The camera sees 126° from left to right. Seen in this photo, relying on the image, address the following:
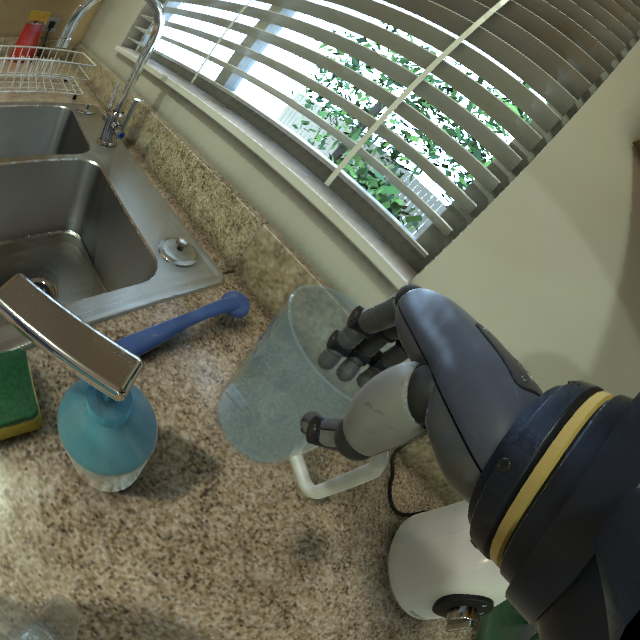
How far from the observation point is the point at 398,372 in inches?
3.90

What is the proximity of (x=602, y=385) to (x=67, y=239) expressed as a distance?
3.299 ft

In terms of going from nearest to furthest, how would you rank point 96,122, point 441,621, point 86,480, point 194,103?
point 86,480 → point 441,621 → point 194,103 → point 96,122

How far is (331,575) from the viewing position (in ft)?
0.747

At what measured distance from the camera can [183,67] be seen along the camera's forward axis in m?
0.489

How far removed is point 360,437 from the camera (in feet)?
0.356

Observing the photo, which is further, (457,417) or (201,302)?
(201,302)

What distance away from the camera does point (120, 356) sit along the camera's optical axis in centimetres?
10.7

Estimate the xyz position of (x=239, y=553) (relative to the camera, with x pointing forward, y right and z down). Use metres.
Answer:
(0.200, -0.074, 0.215)

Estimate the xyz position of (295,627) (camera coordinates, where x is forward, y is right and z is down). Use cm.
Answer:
(16.4, -2.3, 29.3)

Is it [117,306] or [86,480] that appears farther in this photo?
[117,306]

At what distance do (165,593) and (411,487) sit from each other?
0.376m

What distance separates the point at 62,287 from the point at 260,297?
0.390 m

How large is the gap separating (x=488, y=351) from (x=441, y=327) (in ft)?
0.067

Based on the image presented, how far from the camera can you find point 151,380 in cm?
26.4

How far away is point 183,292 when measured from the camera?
364 mm

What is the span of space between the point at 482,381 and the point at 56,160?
0.679 metres

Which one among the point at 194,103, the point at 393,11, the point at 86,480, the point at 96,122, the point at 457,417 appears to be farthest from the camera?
the point at 96,122

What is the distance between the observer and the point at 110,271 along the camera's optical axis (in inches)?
17.16

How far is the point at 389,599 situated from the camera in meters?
0.231

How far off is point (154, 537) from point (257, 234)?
412 millimetres

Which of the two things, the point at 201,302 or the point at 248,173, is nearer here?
the point at 201,302

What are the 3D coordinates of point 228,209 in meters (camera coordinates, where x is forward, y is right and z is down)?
(0.442, -0.152, -0.183)
